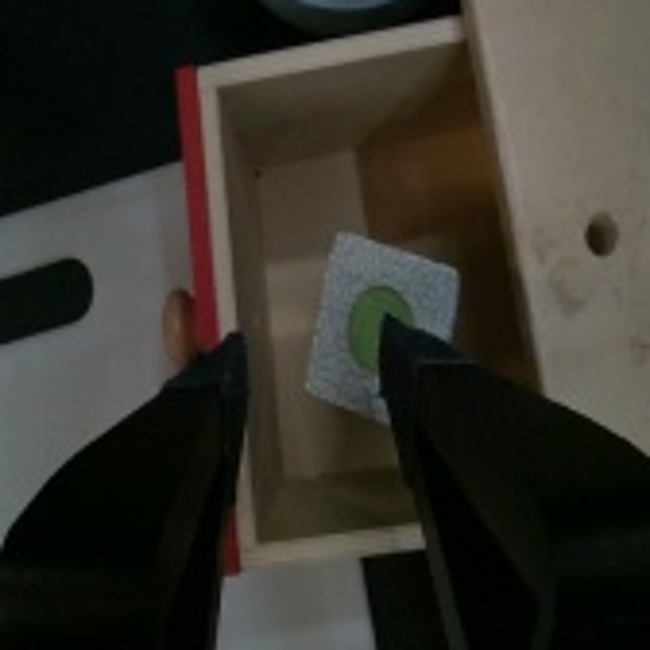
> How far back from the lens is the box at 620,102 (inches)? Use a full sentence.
The box at 620,102 appears at a camera distance of 6.6 in.
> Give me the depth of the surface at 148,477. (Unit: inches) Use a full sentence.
Judging by eye, the surface at 148,477 is 3.3 in from the camera.
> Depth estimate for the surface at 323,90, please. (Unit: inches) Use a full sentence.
The surface at 323,90 has a depth from the camera of 7.8 in.
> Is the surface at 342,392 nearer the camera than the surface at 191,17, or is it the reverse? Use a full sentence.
In this photo, of the surface at 342,392 and the surface at 191,17, the one closer to the camera is the surface at 342,392.
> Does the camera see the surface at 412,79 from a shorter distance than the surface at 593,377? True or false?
false
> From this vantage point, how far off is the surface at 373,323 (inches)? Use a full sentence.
Judging by eye, the surface at 373,323 is 7.0 in from the camera.
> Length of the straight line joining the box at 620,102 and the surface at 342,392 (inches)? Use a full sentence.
The straight-line distance between the box at 620,102 and the surface at 342,392 is 3.8 in.
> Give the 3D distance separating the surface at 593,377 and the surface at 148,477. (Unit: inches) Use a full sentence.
The distance of the surface at 593,377 from the surface at 148,477 is about 4.9 in.
